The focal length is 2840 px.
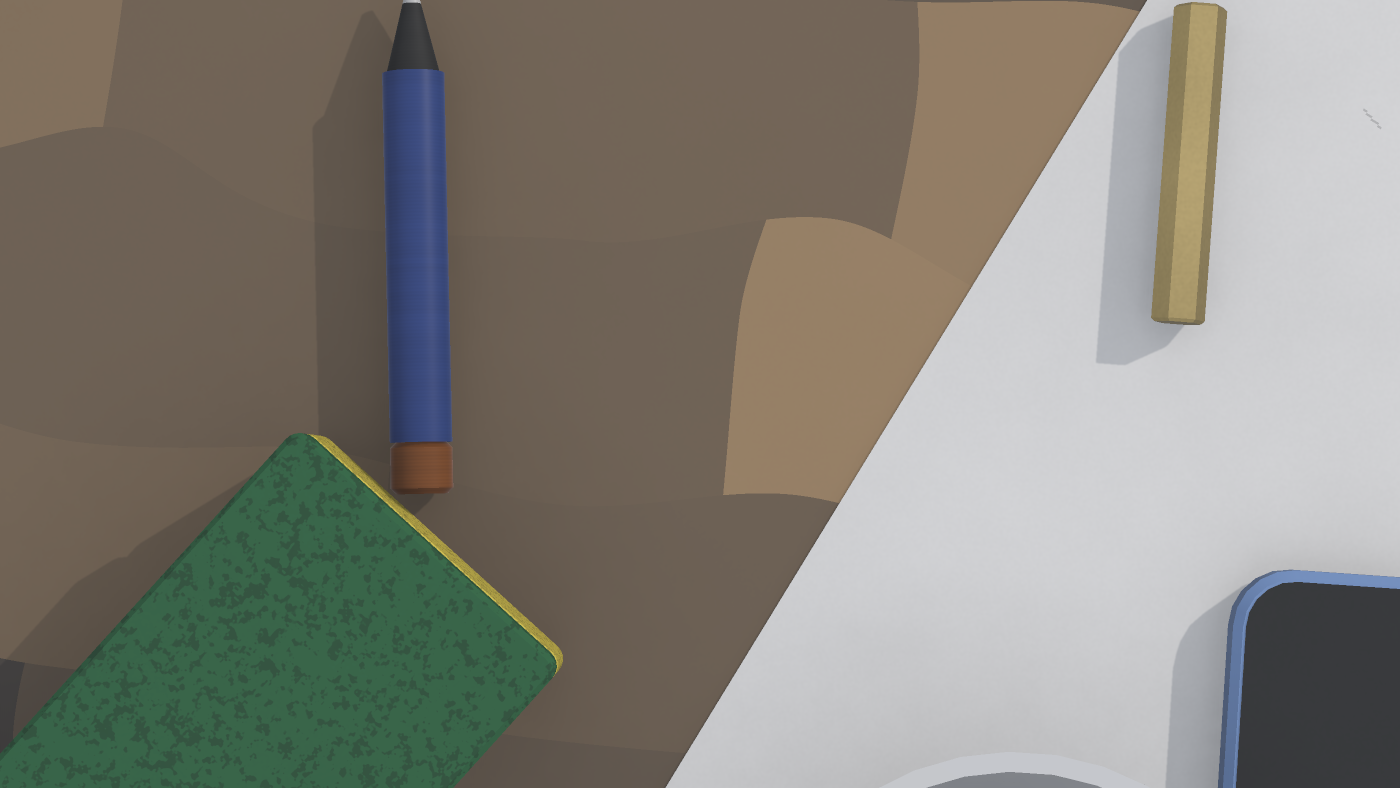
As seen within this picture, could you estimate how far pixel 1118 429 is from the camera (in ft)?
1.69

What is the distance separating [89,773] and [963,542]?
0.521 feet

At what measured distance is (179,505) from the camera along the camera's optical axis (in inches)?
20.26

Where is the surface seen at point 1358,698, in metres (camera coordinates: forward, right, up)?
(0.504, 0.117, -0.054)

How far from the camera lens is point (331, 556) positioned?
1.596ft

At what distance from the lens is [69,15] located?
1.698 ft

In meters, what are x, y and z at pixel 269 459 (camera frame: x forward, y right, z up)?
(0.488, -0.074, -0.011)

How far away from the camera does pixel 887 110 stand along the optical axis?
0.52 m

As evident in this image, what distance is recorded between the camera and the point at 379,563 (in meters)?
0.49

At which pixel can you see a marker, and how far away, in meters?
[417, 261], 0.505 meters

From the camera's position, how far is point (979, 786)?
0.47 metres

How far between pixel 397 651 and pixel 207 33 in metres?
0.12

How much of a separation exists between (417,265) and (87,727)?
0.323ft

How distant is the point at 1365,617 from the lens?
0.51m
